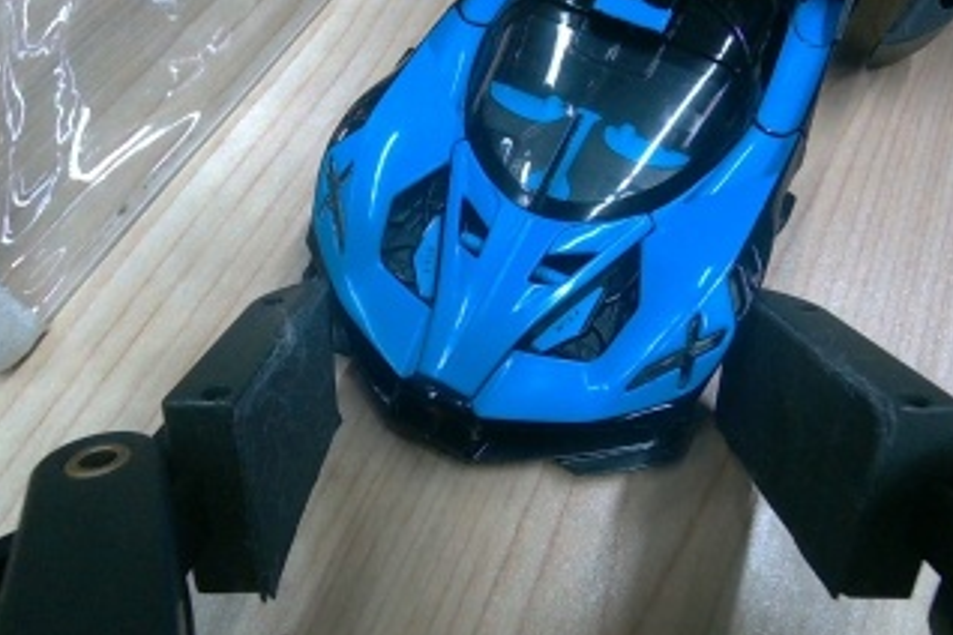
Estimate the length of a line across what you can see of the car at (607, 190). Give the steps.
True span ≈ 6.2 cm
Edge pixels: (349, 113), (771, 240)
Span in pixels = √((771 − 349)² + (240 − 113)²) = 441 px
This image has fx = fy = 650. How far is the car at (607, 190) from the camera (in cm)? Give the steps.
Distance from the camera = focal length × true span / span in pixels = 650 × 6.2 / 441 = 9.1 cm
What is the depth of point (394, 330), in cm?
8.5
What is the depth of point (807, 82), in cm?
9.4
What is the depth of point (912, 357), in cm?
10.9
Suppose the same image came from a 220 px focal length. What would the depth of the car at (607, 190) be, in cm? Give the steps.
Distance from the camera = focal length × true span / span in pixels = 220 × 6.2 / 441 = 3.1 cm
